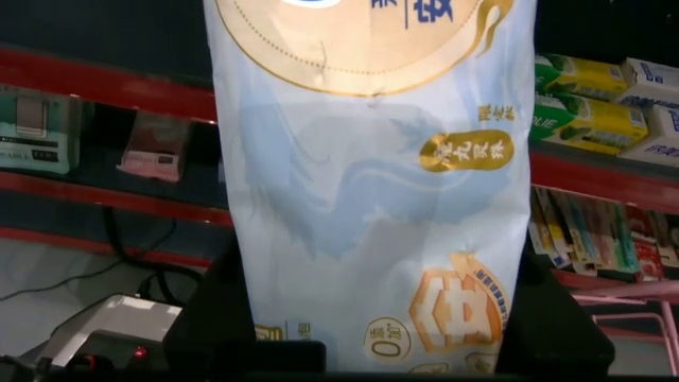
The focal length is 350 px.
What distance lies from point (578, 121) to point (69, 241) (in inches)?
53.68

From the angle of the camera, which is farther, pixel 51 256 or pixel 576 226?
pixel 51 256

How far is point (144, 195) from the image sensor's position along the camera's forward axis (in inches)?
28.51

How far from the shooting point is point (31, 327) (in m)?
1.086

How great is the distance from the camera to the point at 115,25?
37.7cm

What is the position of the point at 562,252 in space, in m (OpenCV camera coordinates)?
(0.499, 0.135, 0.768)

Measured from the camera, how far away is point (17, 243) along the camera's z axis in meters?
1.158

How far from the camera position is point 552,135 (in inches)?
15.28

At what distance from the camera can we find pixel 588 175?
403mm

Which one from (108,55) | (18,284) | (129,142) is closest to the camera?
(108,55)

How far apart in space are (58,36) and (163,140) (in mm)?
381

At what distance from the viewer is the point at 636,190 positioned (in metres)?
0.412

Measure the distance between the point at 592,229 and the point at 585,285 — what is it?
128mm

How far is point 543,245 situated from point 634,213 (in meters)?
0.269

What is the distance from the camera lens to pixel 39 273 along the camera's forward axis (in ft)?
3.729

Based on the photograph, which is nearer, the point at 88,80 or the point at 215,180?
the point at 88,80

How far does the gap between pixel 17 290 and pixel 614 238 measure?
5.540 ft

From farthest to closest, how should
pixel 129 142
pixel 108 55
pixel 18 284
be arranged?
pixel 18 284, pixel 129 142, pixel 108 55

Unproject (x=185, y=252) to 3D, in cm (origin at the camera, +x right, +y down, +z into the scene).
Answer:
(-47.4, 19.2, 109.9)

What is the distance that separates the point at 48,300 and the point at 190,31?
1.170m

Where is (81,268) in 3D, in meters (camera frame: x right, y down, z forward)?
(-0.837, 0.256, 1.150)

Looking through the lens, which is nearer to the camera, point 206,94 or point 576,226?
point 206,94

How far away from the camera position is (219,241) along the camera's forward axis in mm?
1108
